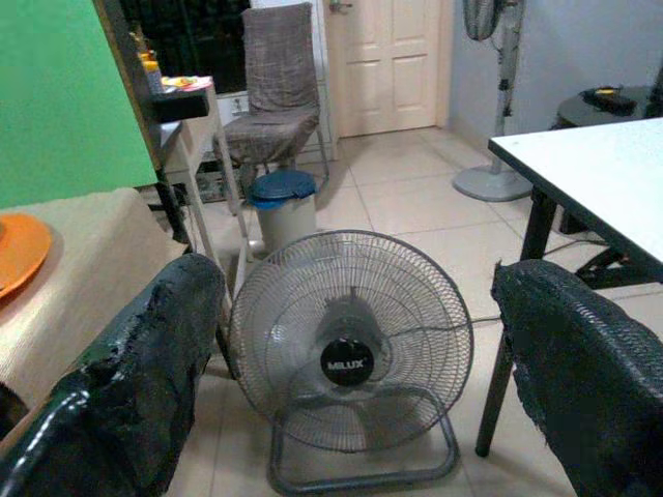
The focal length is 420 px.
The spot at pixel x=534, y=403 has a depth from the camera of 8.5 centimeters.
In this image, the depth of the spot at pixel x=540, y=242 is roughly 60.2 centimeters.
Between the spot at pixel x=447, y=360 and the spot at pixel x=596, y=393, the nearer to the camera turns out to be the spot at pixel x=596, y=393.
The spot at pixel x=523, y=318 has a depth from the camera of 8.5 centimeters.
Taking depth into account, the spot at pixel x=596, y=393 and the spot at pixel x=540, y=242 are 59.3 centimeters apart.
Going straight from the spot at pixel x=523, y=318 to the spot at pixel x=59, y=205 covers 59.4 centimeters.
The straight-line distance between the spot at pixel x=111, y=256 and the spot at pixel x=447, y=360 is 56.8 centimeters.
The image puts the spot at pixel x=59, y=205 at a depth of 53.4 centimeters.
